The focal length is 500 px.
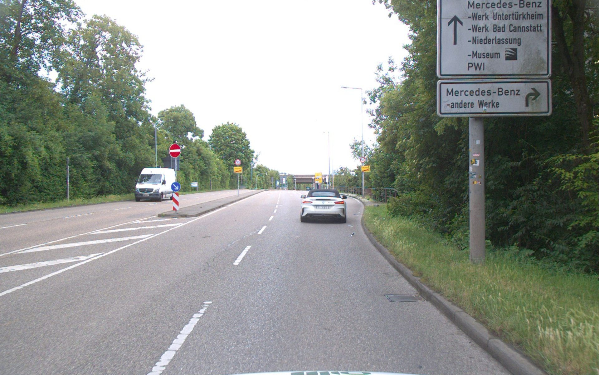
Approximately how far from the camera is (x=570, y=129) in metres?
11.8

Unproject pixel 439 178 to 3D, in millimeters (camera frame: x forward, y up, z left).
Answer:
(14533, 173, -3882)

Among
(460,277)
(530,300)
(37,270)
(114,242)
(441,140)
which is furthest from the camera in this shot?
(441,140)

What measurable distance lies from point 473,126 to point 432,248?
4.17 metres

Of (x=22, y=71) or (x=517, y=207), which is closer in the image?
(x=517, y=207)

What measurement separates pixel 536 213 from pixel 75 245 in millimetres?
10068

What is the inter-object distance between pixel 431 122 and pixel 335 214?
7223 mm

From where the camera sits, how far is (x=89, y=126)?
1424 inches

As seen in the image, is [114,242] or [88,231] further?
[88,231]

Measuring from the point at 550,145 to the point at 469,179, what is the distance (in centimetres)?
207

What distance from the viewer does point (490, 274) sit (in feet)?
23.2

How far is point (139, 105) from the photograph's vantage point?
146ft

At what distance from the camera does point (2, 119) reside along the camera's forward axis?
2619 centimetres

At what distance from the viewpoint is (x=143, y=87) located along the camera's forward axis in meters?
45.3

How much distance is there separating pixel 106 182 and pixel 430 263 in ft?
116

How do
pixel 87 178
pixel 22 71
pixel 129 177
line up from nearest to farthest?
1. pixel 22 71
2. pixel 87 178
3. pixel 129 177

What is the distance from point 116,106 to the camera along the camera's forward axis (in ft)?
136

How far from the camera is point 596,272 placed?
8498mm

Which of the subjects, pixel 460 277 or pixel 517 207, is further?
pixel 517 207

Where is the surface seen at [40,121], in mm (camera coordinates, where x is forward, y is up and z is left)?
(27404, 3285, 14340)

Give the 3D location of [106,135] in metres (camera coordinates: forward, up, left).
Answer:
(36.28, 3.37, 14.23)

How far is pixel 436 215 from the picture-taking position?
1568 centimetres

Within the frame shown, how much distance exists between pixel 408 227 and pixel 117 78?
35.1 metres
